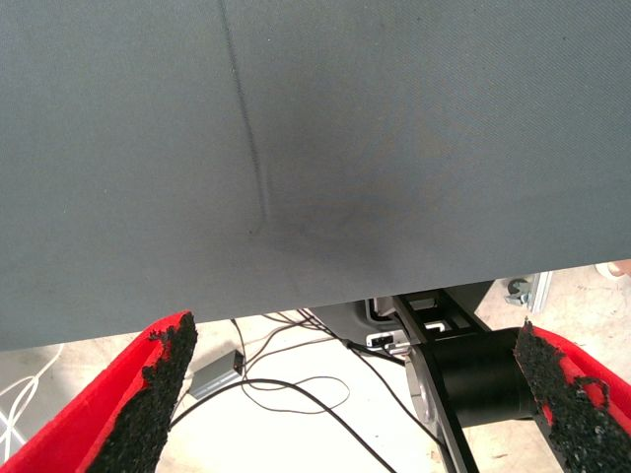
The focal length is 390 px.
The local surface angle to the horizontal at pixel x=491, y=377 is 46°.
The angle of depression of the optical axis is 63°.
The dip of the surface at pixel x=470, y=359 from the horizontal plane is 71°.
